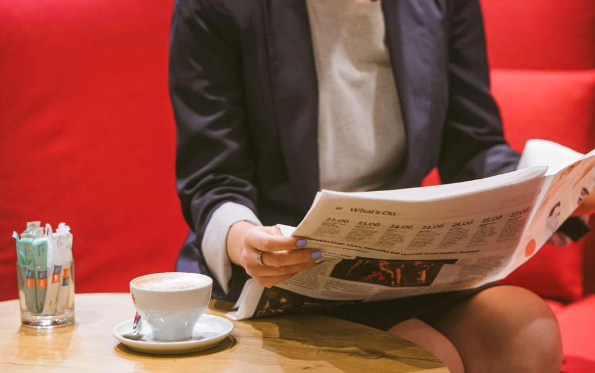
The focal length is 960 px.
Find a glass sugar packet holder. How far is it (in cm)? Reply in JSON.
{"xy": [45, 276], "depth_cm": 126.1}
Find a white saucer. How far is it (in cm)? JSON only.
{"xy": [197, 343], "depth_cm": 115.2}
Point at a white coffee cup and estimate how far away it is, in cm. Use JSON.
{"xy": [171, 302], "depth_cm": 115.6}
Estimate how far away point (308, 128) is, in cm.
151.6
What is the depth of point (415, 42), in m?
1.601
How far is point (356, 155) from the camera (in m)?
1.570
